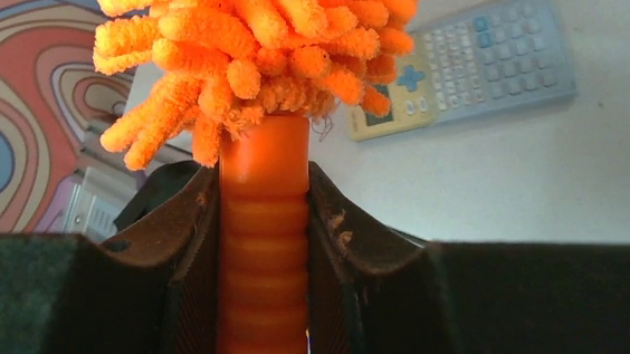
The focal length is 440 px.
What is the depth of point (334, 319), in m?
0.066
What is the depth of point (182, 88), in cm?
10.2
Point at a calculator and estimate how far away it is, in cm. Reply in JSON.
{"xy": [494, 57], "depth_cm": 31.4}
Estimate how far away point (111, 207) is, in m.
0.531
